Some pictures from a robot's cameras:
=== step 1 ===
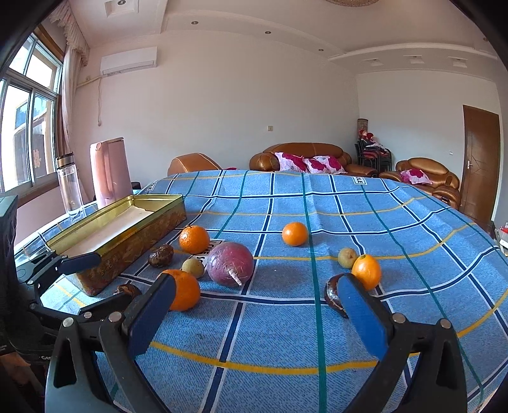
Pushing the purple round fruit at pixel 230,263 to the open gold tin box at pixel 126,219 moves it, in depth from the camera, farther
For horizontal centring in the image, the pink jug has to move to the right.
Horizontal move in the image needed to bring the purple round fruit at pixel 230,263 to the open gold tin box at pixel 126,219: left.
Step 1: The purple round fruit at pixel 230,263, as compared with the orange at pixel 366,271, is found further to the left in the image.
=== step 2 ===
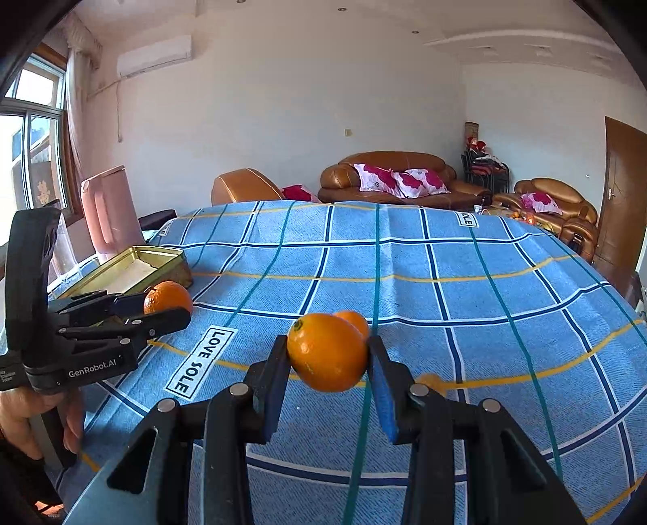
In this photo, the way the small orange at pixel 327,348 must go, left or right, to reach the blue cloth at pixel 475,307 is right.
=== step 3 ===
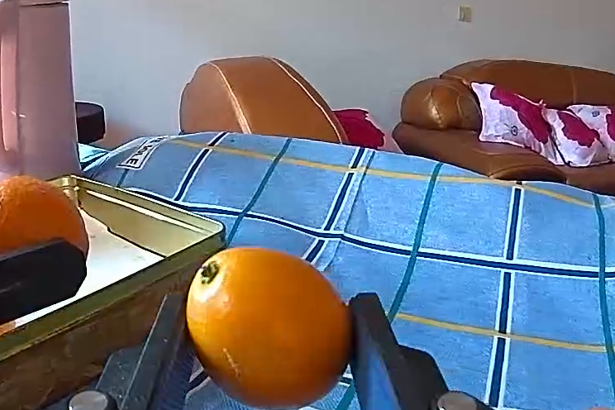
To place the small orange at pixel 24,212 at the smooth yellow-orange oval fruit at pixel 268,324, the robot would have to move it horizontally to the right in the image.
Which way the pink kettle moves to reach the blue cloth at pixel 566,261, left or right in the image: right.
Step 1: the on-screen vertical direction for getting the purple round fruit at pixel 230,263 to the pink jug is up
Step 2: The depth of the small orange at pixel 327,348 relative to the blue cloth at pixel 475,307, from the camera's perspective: closer.
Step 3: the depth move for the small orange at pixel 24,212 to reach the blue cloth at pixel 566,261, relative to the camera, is farther
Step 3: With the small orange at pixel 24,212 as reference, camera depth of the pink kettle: farther.
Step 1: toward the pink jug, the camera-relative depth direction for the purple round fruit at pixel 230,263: farther
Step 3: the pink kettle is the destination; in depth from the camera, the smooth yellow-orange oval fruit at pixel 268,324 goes farther
